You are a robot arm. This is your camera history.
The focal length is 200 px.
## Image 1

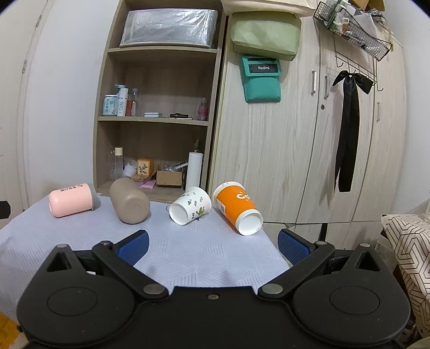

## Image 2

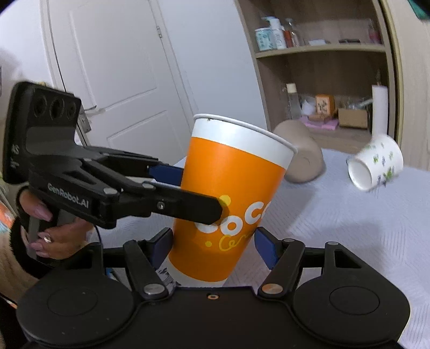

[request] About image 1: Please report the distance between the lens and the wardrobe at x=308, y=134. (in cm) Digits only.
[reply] 70.0
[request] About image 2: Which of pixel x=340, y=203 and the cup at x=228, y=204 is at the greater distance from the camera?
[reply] pixel x=340, y=203
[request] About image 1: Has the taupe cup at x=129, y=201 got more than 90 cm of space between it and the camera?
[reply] No.
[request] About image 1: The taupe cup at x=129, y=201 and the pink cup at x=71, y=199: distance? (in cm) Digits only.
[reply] 14.3
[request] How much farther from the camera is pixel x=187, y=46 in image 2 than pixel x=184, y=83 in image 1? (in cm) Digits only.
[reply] 23.4
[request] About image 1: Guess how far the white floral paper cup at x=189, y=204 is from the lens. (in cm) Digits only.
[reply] 41.7
